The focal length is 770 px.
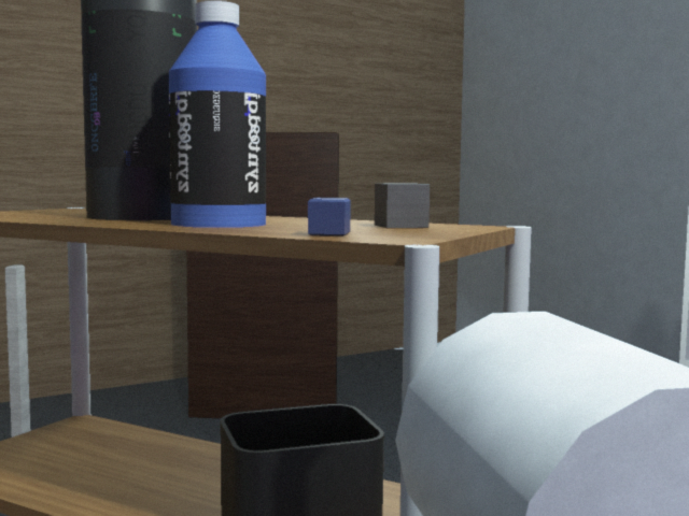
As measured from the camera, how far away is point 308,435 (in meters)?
0.572

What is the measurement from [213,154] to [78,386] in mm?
380

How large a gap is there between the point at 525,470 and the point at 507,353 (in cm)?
6.8

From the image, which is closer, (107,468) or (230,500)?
(230,500)

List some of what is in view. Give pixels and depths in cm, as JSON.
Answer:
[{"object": "cube", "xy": [328, 217], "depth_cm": 44.9}, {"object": "bin", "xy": [304, 469], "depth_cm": 48.6}, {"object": "bottle", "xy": [218, 126], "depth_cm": 50.7}, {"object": "block", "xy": [402, 205], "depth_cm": 52.3}]

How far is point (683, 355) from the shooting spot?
1738 millimetres

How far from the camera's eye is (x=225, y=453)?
51.6cm

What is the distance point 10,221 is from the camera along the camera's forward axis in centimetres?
54.9

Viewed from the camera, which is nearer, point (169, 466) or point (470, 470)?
point (470, 470)

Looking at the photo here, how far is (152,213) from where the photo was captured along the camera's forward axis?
580 millimetres

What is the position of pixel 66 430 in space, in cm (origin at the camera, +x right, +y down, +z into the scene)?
(-26.7, 16.6, 73.5)

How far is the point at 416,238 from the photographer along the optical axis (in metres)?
0.446

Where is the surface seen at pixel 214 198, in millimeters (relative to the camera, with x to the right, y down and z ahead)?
(-87, -40, 512)

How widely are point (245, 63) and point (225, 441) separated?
0.835 feet

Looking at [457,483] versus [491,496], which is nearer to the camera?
[491,496]

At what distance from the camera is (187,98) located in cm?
50.8

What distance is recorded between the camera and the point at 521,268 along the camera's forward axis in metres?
0.546
